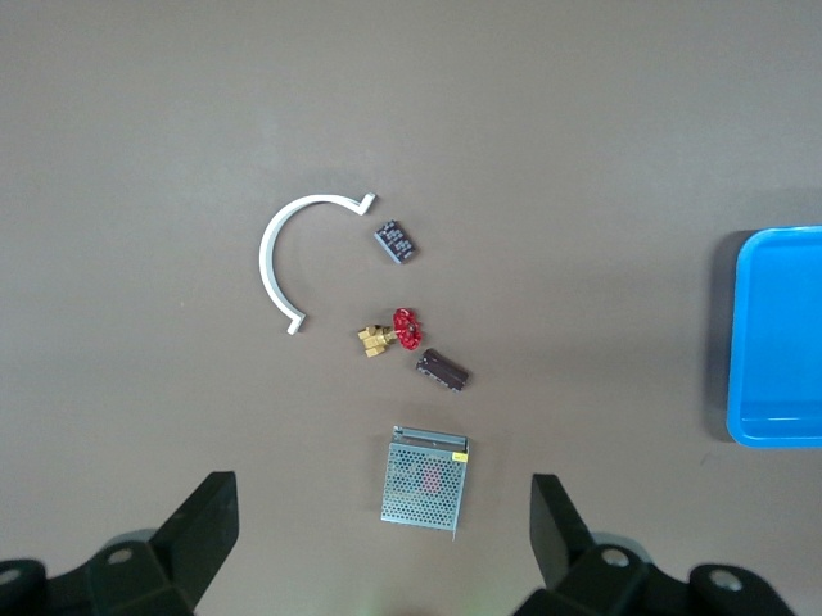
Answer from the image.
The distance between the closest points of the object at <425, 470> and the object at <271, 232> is 0.181 m.
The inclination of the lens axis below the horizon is 79 deg.
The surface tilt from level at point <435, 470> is 4 deg.
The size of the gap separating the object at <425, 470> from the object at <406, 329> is 0.106 m.
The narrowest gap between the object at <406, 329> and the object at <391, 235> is 0.055 m.
